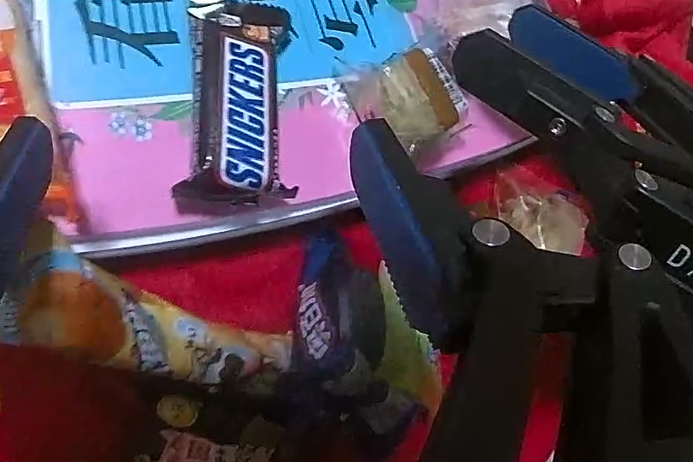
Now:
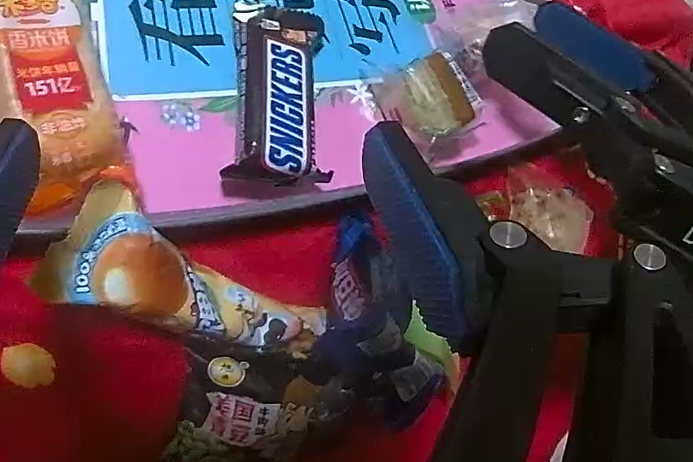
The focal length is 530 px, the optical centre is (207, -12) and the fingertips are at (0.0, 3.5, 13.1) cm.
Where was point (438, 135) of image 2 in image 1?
[417, 141]
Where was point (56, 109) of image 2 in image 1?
out of view
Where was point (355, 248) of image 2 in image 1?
[322, 273]
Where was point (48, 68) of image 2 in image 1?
out of view
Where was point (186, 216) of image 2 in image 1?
[134, 239]
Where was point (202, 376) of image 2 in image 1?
[151, 415]
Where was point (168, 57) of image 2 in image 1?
[118, 59]
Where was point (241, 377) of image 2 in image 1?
[194, 417]
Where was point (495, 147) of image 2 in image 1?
[482, 150]
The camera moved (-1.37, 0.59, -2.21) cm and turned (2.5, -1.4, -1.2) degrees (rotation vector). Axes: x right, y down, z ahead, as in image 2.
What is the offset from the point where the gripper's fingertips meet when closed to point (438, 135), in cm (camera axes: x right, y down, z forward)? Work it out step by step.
Same point in image 1: (417, 141)
Lens distortion: significant, but it mostly cancels in the depth
Corrected for the turn = (417, 141) rotated by (-2.5, 1.4, 1.2) degrees = (432, 173)
Disparity in y = 173 - 135 = 38 px
Pixels from centre = 173 - (-12) = 185 px
Depth = (focal length * move down - pixels from centre * move ahead) / disparity = (530 * 0.59 - 185 * (-2.21)) / 38 = (312.7 - (-408.85)) / 38 = 721.55 / 38 = 19.0 cm
Right of the camera ~ 9.2 cm
Down from the camera ~ 5.8 cm
Offset = (right, down, depth) - fingertips = (9.2, 5.8, 19.0) - (0.0, 3.5, 13.1) = (9.2, 2.3, 5.9) cm
Would the fingertips close on that exact spot? no
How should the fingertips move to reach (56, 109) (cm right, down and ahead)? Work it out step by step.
Same point in image 1: out of view, so can't triangulate
Depth ~ 16.6 cm
Right of the camera ~ -5.0 cm
Down from the camera ~ 4.0 cm
Offset = (right, down, depth) - fingertips = (-5.0, 4.0, 16.6) - (0.0, 3.5, 13.1) = (-5.0, 0.5, 3.5) cm
Would the fingertips close on that exact spot? no
